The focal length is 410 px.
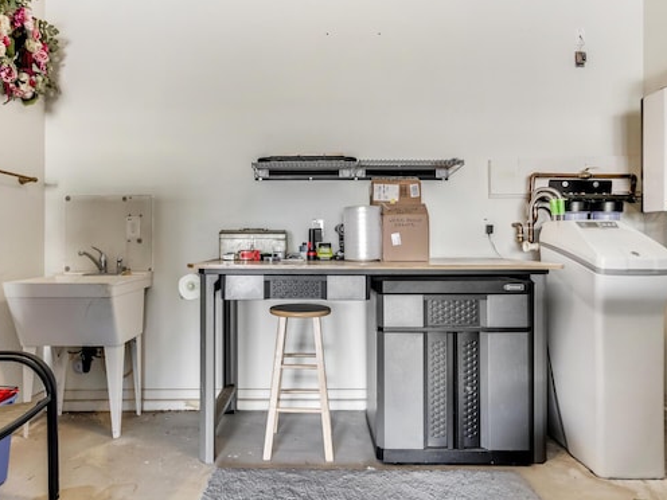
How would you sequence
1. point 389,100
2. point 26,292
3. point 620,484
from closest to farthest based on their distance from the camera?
point 620,484, point 26,292, point 389,100

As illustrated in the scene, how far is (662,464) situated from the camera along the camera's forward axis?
180cm

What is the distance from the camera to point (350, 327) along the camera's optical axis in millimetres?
2828

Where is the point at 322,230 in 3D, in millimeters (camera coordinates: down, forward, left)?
(-133, 2807, 67)

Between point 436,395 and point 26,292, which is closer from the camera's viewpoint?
point 436,395

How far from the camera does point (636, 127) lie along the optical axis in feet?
8.75

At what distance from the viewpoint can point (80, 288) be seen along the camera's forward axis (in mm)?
2352

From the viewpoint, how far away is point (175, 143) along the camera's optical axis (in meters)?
2.90

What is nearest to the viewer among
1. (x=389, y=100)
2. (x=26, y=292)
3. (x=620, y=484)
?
(x=620, y=484)

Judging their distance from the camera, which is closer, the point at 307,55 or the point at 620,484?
the point at 620,484

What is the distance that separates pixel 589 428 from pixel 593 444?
7 centimetres

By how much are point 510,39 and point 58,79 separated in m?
3.10

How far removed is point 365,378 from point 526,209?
1.61 meters

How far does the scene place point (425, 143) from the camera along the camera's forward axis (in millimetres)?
2787

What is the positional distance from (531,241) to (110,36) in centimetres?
318

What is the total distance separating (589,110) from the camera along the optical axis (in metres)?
2.70

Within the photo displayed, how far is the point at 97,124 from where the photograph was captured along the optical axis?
9.67 ft

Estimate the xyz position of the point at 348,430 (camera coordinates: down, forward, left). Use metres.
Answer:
(1.08, 2.45, -0.10)

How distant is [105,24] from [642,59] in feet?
12.1

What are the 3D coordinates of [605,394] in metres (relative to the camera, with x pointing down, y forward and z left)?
(0.67, 1.80, -1.27)

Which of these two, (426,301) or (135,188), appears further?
(135,188)

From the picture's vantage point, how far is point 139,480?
6.60 feet

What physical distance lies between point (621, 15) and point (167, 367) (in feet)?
13.0
